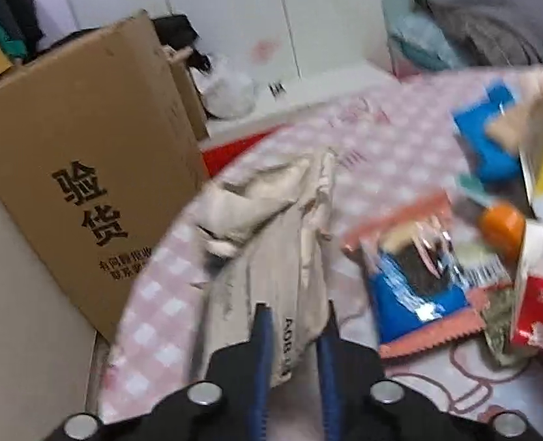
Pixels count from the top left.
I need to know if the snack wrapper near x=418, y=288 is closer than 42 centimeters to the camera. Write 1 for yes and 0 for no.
1

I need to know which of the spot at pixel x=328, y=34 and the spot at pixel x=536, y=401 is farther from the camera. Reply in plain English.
The spot at pixel x=328, y=34 lies farther out.

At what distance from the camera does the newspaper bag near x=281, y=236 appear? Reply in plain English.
It's 13.6 centimeters away.

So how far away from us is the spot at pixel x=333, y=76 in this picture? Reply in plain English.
Approximately 137.6 centimeters.

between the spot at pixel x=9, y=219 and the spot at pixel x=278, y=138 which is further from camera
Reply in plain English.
It would be the spot at pixel x=9, y=219.

